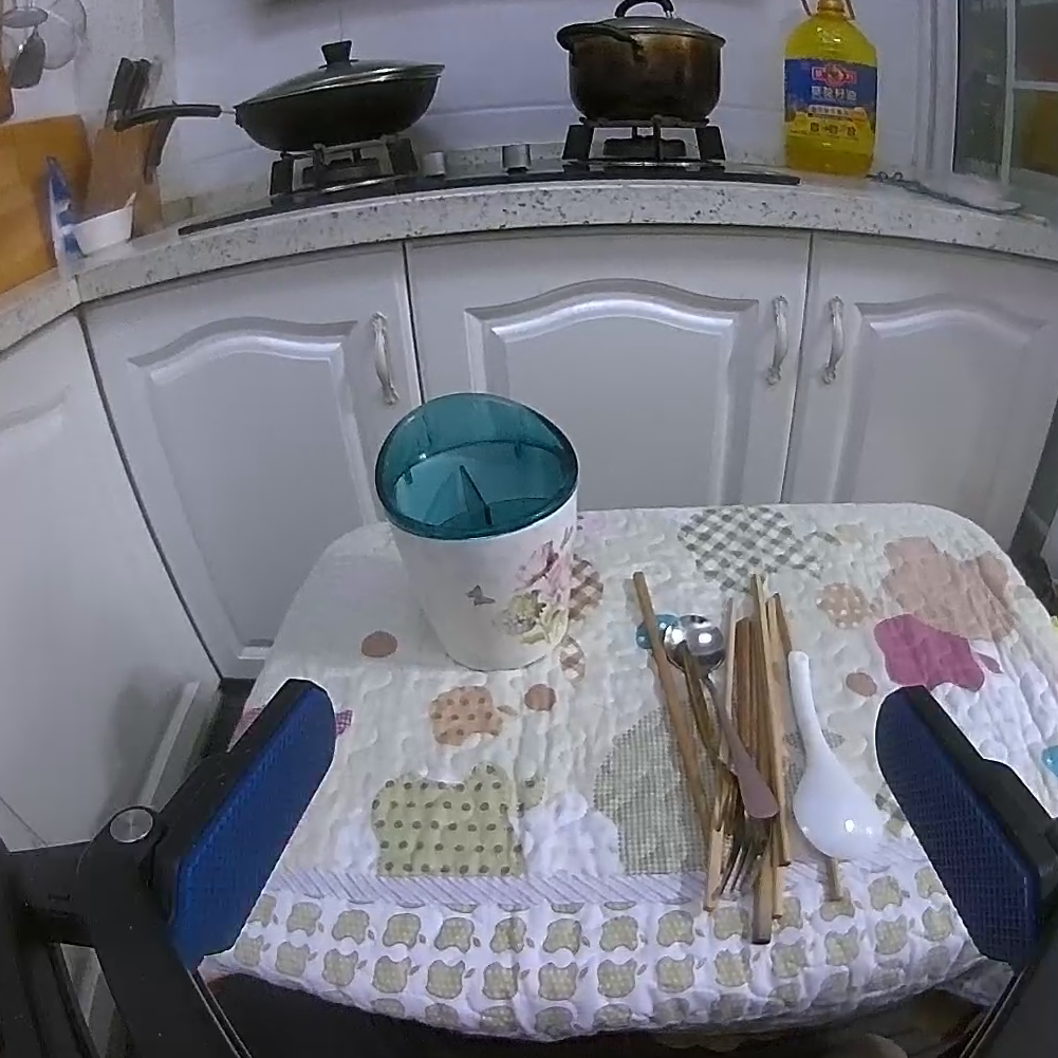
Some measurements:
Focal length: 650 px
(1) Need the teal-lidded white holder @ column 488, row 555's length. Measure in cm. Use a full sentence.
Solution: The longest measurement of the teal-lidded white holder @ column 488, row 555 is around 18.2cm.
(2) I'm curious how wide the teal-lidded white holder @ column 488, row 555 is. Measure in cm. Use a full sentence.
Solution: To fit around the teal-lidded white holder @ column 488, row 555, the fingers should spread 10.5cm.
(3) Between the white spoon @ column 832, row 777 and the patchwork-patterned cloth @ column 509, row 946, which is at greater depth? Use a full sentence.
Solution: Between the white spoon @ column 832, row 777 and the patchwork-patterned cloth @ column 509, row 946, the one lying at greater depth is the white spoon.
